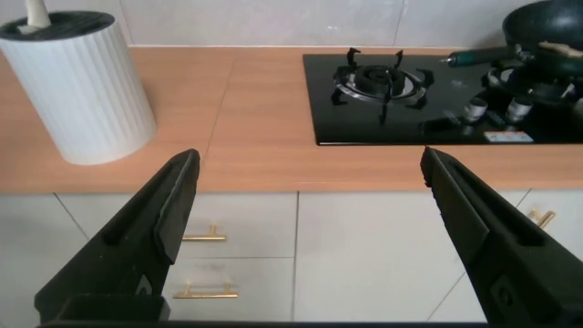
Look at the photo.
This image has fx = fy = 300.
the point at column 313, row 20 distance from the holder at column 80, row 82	64.6 cm
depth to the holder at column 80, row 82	40.8 cm
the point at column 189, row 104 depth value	63.8 cm
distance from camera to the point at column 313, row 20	85.5 cm
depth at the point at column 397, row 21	86.2 cm
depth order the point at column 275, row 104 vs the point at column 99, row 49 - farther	the point at column 275, row 104
